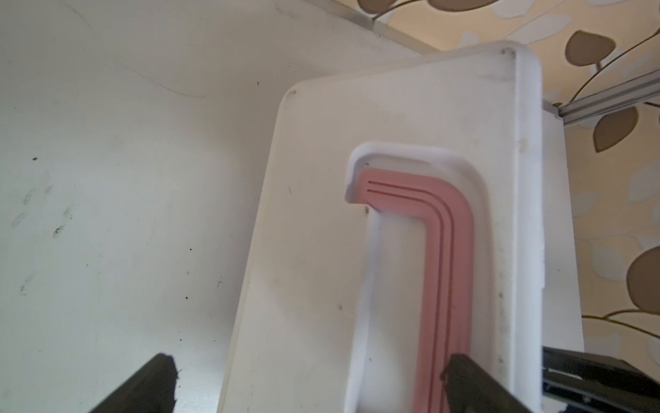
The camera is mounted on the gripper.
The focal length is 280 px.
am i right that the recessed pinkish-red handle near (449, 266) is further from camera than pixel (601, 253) no
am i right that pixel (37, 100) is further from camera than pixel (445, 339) yes
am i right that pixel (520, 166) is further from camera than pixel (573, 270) no
